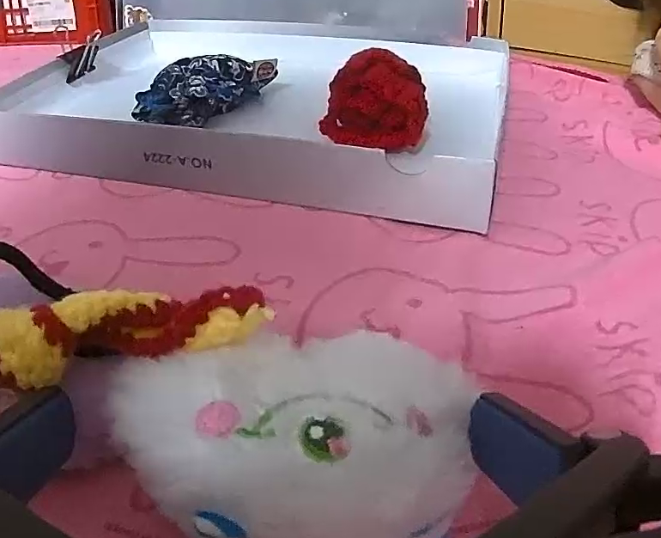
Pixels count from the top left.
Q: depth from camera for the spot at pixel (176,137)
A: approximately 285 mm
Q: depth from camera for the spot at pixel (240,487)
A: approximately 126 mm
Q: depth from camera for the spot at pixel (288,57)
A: approximately 462 mm
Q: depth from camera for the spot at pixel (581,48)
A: approximately 493 mm
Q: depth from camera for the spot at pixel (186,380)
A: approximately 143 mm
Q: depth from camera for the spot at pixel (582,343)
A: approximately 215 mm
